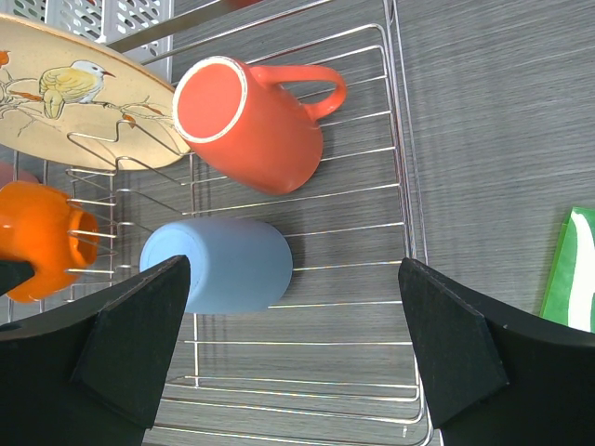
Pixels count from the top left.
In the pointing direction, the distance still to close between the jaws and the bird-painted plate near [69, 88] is 182 mm.
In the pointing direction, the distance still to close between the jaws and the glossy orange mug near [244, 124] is 102 mm.
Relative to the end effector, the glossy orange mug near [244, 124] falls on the left.
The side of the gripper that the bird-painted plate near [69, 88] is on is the left.
